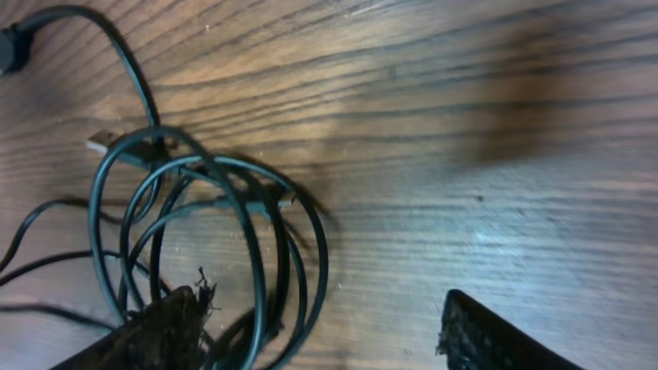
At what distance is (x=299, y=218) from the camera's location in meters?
0.160

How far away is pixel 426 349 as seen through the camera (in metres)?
0.164

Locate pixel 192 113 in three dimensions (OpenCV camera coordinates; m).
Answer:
(-0.064, -0.033, 0.159)

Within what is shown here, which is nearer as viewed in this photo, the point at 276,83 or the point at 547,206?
the point at 547,206

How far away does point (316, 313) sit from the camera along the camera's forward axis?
0.177 metres

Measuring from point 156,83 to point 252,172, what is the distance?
0.208 feet

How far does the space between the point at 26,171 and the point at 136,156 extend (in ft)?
0.473

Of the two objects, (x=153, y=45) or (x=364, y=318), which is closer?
(x=153, y=45)

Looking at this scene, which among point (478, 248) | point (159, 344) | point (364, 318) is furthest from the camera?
point (364, 318)

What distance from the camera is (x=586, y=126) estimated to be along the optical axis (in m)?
0.100

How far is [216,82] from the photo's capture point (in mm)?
146

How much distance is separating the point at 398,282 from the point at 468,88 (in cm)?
8.9

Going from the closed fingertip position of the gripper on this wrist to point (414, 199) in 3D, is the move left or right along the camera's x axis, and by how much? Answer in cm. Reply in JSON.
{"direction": "right", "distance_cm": 3.5}

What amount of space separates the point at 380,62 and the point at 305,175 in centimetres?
5.8

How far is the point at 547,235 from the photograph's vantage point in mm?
118

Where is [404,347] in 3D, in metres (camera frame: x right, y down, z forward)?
(0.040, 0.084, 0.169)

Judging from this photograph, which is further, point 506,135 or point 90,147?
point 90,147

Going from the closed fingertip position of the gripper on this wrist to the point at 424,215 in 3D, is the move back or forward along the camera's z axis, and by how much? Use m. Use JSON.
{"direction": "forward", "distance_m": 0.039}

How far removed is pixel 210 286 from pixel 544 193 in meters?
0.191

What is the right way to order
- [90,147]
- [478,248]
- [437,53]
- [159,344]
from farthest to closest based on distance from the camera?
[90,147] → [478,248] → [437,53] → [159,344]

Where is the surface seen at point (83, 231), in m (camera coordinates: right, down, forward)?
(-0.184, 0.037, 0.251)

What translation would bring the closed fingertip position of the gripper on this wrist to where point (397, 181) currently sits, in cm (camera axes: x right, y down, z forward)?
(2.8, -3.6, 3.7)

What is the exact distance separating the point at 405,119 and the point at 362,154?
2.2 centimetres

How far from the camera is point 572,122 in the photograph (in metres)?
0.101

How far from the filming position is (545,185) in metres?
0.111

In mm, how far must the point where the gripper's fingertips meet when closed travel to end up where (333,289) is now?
79

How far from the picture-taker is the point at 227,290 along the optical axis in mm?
208
